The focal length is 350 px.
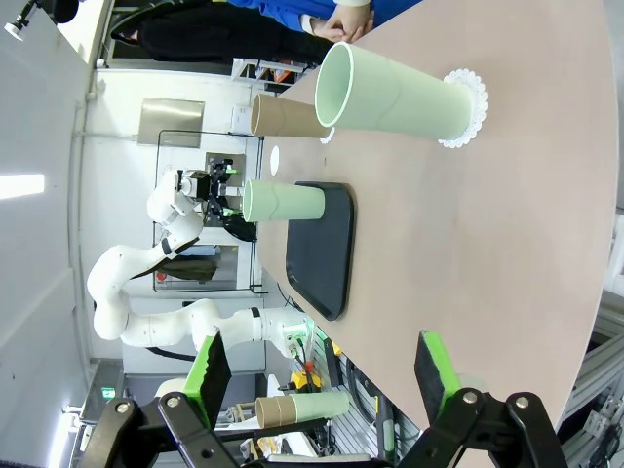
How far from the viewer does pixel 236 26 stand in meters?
2.009

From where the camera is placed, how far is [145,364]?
4.198 meters

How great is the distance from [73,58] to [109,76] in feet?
2.665

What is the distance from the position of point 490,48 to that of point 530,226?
201 mm

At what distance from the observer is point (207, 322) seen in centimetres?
106.0

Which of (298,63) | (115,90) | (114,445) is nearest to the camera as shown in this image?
(114,445)

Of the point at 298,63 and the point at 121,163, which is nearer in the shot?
the point at 298,63

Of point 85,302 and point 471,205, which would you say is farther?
point 85,302

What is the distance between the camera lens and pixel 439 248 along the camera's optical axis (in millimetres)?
411

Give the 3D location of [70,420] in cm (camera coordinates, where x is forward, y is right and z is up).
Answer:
(292.7, -270.3, -197.0)

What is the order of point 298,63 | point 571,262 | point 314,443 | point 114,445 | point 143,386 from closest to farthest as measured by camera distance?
point 114,445 < point 571,262 < point 314,443 < point 298,63 < point 143,386

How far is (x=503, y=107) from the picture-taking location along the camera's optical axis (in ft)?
1.016

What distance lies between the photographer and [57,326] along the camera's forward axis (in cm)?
291.1

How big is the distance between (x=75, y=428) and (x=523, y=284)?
13.996ft

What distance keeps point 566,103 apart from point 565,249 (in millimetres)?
129

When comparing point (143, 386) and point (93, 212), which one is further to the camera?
point (143, 386)

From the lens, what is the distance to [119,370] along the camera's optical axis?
13.536 feet

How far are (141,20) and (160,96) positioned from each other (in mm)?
2116

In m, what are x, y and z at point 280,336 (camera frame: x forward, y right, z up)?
(1.152, -0.110, -0.310)

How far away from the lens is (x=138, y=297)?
413.3cm

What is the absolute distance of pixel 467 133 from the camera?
36.0 cm

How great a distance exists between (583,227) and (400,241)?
27.4 cm

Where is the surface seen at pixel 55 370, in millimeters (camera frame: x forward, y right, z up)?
(2799, -2667, -1313)
